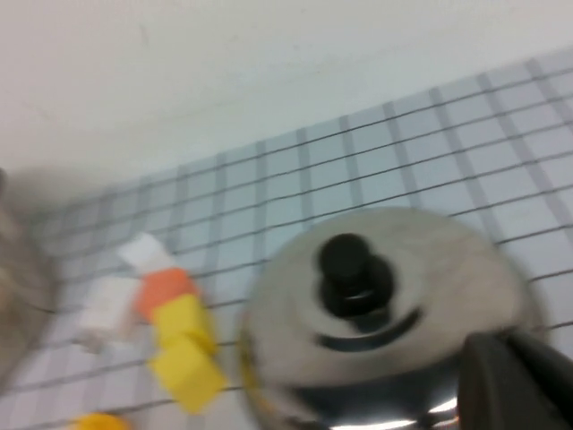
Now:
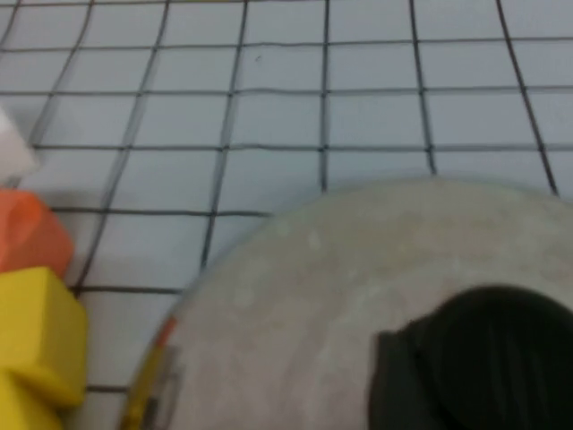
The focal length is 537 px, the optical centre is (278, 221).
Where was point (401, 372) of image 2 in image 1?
on the gripper
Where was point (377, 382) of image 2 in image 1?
on the gripper
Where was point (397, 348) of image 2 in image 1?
on the gripper
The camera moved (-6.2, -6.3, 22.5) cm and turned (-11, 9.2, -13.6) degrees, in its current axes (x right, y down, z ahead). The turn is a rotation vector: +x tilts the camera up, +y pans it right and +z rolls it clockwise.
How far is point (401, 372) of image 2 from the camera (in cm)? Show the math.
In image 1: it moves with the camera, so can't triangulate
Estimated depth ≈ 9.4 cm
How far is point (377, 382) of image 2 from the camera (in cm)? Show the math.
In image 1: it moves with the camera, so can't triangulate
Estimated depth ≈ 9.2 cm
